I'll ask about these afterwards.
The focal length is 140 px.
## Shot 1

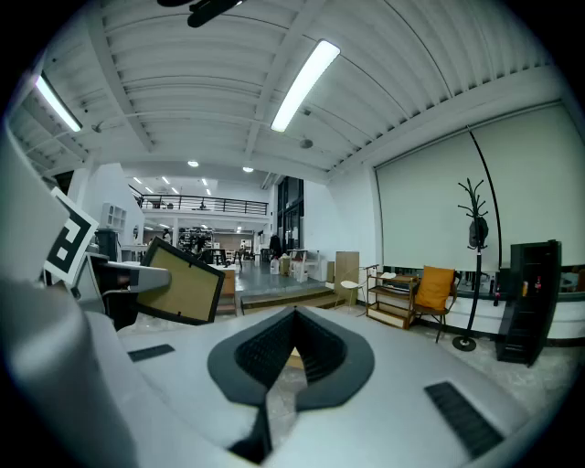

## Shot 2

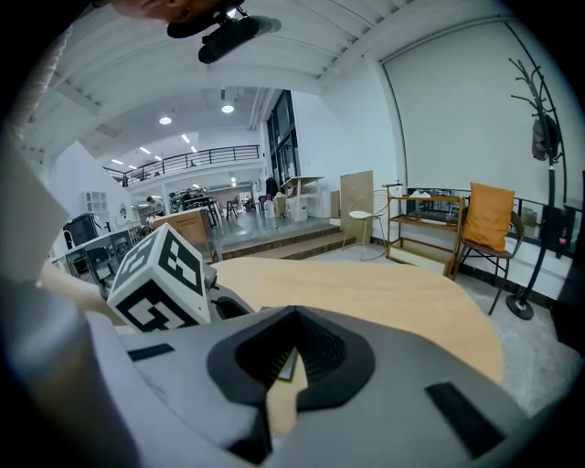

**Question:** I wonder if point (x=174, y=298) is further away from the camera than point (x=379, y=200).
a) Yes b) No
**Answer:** b) No

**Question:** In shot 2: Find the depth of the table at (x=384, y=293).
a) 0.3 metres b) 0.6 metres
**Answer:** a) 0.3 metres

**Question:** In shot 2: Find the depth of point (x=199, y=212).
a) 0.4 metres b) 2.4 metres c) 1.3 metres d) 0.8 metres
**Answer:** c) 1.3 metres

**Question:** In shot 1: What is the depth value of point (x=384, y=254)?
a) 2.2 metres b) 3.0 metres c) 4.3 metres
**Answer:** a) 2.2 metres

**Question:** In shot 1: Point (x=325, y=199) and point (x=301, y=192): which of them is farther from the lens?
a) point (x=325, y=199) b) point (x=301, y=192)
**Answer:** b) point (x=301, y=192)

